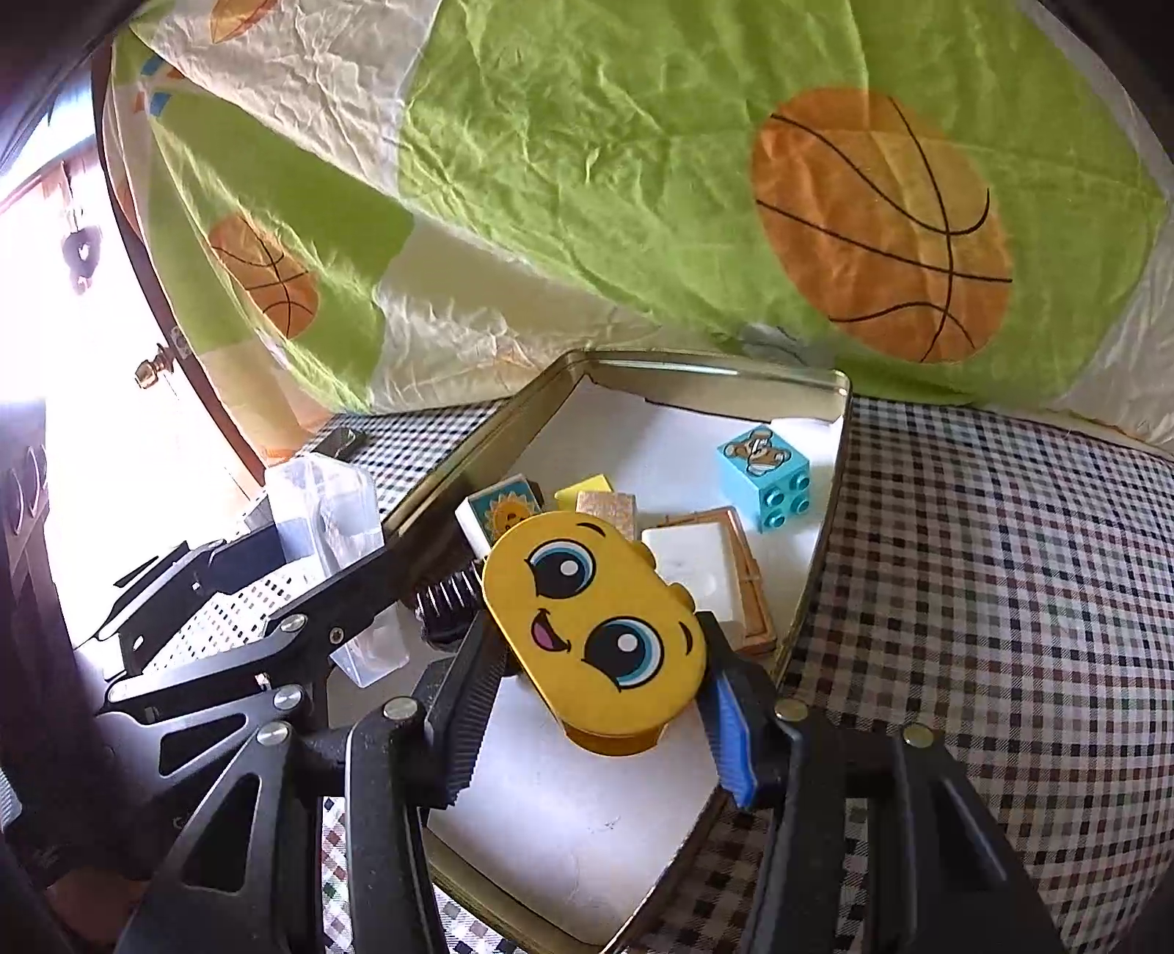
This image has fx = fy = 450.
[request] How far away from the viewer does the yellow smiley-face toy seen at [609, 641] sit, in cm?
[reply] About 9.3 cm.
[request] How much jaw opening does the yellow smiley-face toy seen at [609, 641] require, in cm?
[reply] About 3.7 cm.
